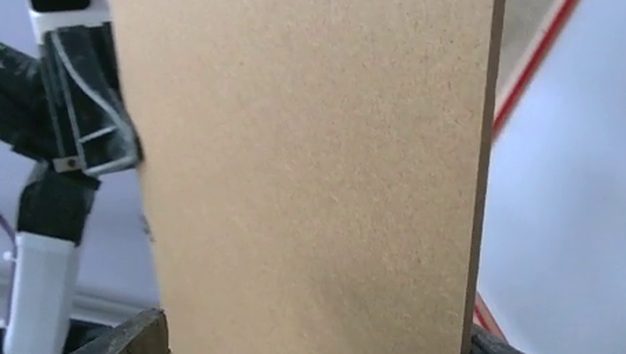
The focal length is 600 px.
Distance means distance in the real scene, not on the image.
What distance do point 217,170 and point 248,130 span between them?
45 mm

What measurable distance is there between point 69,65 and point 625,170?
15.87 inches

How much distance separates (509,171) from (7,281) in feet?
2.500

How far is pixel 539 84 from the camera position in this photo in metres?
0.583

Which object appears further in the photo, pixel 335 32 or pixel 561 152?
pixel 561 152

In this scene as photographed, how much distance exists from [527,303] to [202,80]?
387 mm

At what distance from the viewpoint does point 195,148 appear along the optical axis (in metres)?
0.243

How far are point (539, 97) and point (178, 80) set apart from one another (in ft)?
1.404

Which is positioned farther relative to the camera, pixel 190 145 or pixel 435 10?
pixel 190 145

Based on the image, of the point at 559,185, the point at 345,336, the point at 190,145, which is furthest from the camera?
the point at 559,185

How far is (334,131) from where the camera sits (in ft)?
0.433

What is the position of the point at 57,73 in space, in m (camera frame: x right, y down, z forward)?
(-0.172, -0.069, 0.403)

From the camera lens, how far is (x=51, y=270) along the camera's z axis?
0.544 m

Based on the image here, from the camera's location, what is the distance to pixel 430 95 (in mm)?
101

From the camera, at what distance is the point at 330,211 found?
14.2 cm

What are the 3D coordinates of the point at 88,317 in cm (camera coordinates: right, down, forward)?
(-35.5, 22.2, 92.8)

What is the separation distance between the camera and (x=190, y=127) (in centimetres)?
24.2

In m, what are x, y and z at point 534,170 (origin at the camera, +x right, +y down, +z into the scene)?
(0.202, -0.006, 0.551)

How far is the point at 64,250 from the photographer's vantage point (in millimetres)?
536

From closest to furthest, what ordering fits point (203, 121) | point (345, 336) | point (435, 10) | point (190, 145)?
point (435, 10), point (345, 336), point (203, 121), point (190, 145)

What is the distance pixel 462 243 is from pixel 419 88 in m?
0.027

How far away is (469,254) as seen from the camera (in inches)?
3.95

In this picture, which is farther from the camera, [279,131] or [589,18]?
[589,18]
